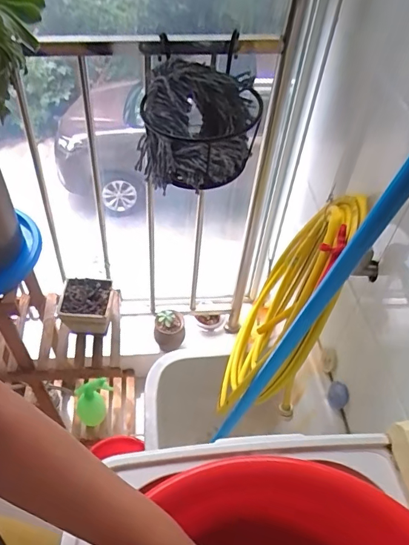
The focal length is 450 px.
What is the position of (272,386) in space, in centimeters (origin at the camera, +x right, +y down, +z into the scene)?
(12.6, 21.4, 81.8)

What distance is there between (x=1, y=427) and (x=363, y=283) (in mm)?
661

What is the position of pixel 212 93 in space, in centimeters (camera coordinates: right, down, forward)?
(1.1, -31.3, 86.9)

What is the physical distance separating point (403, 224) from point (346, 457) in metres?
0.42

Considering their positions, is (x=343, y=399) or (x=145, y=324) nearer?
(x=343, y=399)

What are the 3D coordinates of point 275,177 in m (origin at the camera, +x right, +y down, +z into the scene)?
(0.205, -0.269, 1.403)

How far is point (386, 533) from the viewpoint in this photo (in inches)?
15.54

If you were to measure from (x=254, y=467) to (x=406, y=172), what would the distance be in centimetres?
34.2

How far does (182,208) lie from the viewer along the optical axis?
1.59m

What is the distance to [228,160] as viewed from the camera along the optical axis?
859 millimetres

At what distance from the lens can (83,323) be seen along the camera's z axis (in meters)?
1.00

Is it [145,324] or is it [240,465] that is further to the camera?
[145,324]

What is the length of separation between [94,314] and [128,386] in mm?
486

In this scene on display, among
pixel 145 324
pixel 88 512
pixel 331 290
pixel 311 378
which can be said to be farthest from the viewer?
pixel 145 324

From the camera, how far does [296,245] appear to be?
1032 millimetres

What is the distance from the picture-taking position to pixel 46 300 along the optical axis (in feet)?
3.75

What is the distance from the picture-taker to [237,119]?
2.963 ft

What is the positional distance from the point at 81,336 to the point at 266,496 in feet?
2.31

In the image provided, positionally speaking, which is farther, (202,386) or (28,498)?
(202,386)

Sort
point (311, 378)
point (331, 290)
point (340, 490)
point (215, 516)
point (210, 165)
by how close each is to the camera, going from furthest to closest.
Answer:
point (311, 378) → point (210, 165) → point (331, 290) → point (215, 516) → point (340, 490)

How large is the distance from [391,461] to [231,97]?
67.1 centimetres

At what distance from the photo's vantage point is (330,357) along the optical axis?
0.95 m

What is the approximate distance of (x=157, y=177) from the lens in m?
0.86
